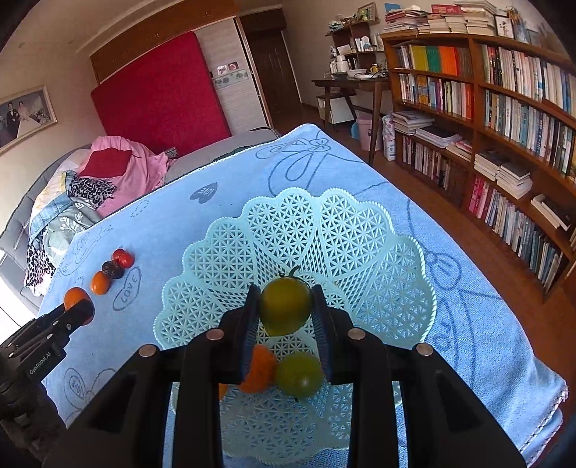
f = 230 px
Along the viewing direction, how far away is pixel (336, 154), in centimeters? I'd estimate 39.6 centimeters.
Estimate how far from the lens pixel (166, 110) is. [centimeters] Pixel (166, 110) sits about 239.8 centimeters away.
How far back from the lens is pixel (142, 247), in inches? Looks like 13.4 inches.
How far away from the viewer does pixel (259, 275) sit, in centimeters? Pixel (259, 275) sits about 22.5 centimeters away.
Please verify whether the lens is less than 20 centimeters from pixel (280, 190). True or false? False
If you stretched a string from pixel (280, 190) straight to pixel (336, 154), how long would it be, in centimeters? roughly 13.6 centimeters
